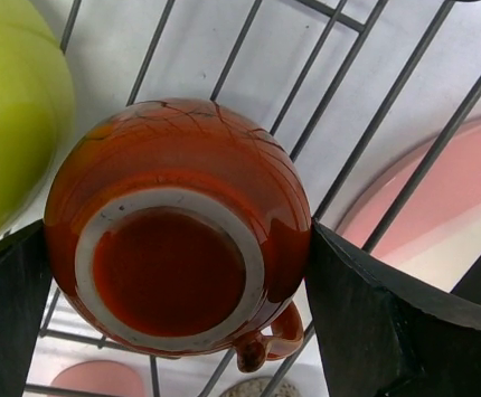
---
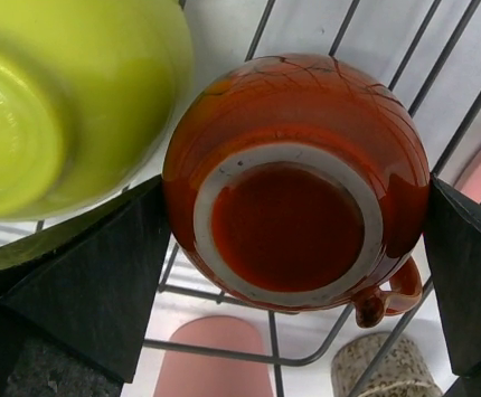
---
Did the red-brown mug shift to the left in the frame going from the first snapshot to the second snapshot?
No
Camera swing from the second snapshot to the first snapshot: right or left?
Right
